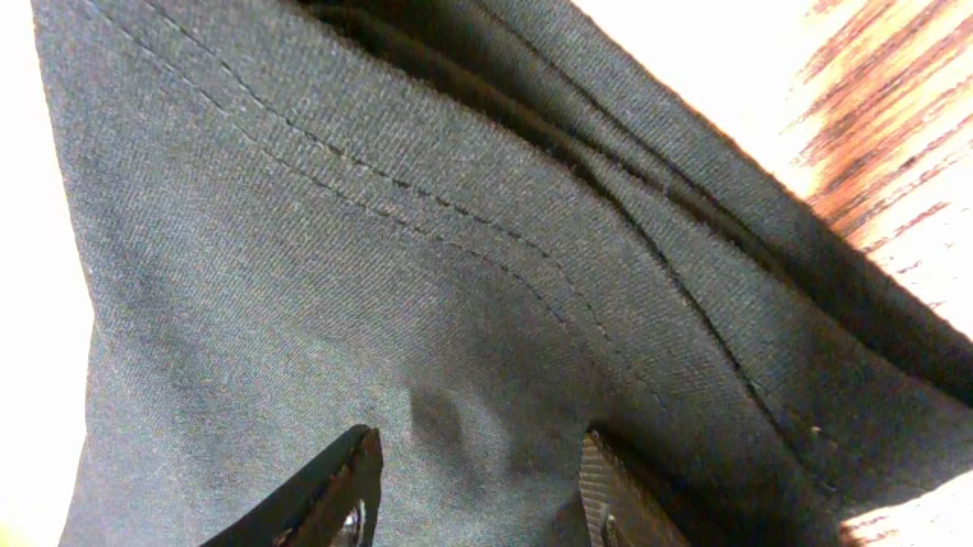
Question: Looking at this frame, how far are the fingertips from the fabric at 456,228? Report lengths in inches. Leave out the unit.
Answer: 1.8

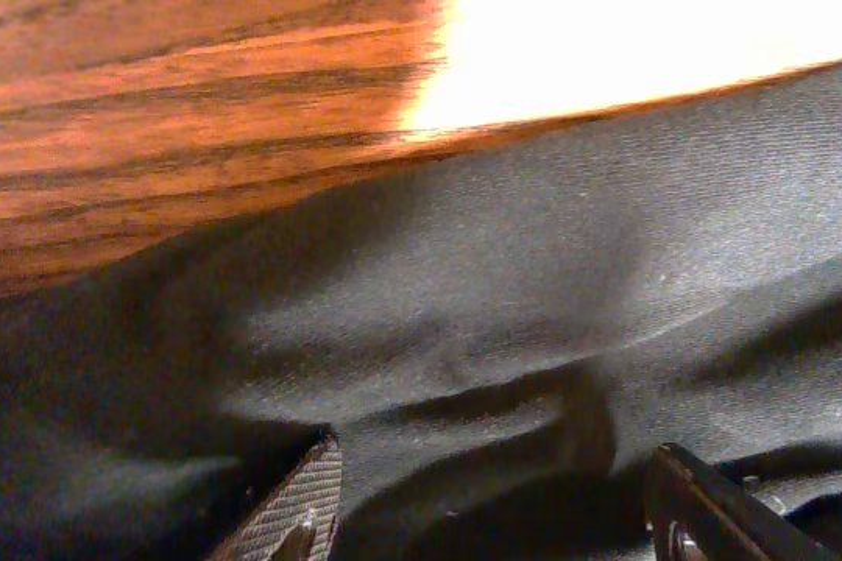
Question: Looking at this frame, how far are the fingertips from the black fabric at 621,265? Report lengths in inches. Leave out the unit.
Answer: 1.7

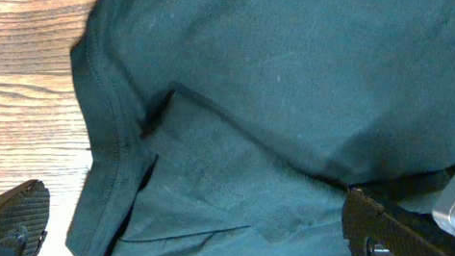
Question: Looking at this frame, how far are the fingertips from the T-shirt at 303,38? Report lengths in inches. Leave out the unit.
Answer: 6.5

